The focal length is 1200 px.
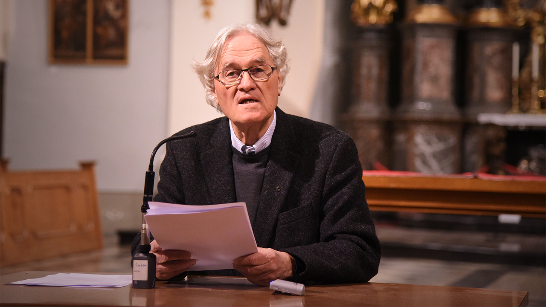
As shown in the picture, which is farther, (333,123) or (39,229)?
(333,123)

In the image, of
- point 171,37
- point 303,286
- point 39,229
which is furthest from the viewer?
point 171,37

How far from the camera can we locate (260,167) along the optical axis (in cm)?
455

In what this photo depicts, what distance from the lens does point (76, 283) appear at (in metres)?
3.40

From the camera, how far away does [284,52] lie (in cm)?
471

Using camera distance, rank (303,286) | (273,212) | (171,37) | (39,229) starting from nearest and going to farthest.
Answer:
(303,286) < (273,212) < (39,229) < (171,37)

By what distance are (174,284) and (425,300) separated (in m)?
0.81

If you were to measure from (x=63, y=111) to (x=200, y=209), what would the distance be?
15230 millimetres

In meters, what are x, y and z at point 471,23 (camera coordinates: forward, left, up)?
(17.72, -2.93, 1.91)

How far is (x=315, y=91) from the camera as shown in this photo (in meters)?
18.2

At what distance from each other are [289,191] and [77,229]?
9720mm

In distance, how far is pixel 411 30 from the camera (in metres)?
17.5

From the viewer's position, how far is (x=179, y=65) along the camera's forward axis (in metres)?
17.1

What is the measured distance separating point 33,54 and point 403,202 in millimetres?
11646

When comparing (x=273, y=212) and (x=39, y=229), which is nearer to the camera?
(x=273, y=212)

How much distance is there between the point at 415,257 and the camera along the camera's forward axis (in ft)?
44.7

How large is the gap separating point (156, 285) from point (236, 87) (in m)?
1.13

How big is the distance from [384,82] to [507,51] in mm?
1953

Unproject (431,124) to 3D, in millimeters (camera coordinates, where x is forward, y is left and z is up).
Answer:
(17422, -2302, 423)

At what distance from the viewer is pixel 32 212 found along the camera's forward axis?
1231 cm

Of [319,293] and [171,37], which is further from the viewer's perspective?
[171,37]

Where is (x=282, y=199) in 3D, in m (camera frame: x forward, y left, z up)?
(4.25, -0.03, -0.16)

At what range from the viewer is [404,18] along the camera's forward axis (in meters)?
18.9
